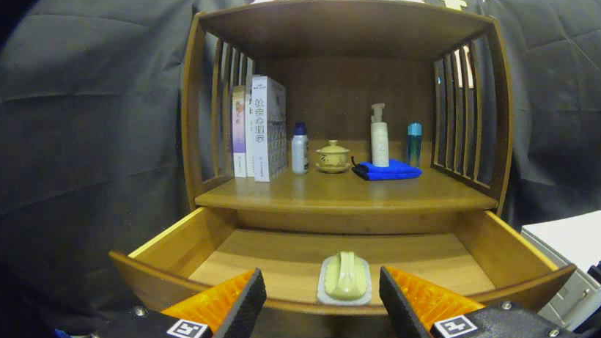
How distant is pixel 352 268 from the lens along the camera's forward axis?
0.980ft

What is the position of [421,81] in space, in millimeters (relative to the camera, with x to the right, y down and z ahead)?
(349, -300, 599)

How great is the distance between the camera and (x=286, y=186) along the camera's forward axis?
46.9cm

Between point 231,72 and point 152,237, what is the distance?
2.669 feet

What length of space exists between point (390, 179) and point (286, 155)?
28.4 cm

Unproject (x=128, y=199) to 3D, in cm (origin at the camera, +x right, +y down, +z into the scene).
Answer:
(-68.5, 13.2, 76.6)

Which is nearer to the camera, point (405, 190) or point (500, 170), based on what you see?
point (500, 170)

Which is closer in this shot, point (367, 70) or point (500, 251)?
point (500, 251)

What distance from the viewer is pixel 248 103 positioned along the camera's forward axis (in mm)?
515

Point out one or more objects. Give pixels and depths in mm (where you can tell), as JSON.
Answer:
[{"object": "small white bottle", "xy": [300, 149], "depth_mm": 558}, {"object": "small whitish tray", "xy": [325, 296], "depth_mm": 269}, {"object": "white box", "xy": [584, 256]}, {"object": "wooden drawer", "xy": [166, 248], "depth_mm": 279}, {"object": "blue bottle", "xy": [414, 143], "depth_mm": 551}, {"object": "countertop stand books", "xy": [262, 128], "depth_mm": 484}]

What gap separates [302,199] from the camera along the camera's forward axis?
39.1 centimetres

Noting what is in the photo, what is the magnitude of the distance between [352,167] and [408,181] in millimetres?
158

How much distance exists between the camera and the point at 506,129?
0.274 metres

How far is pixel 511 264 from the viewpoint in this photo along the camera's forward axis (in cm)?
21.3

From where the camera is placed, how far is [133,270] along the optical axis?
18.8cm

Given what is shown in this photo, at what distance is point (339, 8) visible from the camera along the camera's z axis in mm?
321

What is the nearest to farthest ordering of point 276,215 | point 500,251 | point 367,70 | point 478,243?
1. point 500,251
2. point 478,243
3. point 276,215
4. point 367,70

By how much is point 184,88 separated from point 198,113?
59 mm
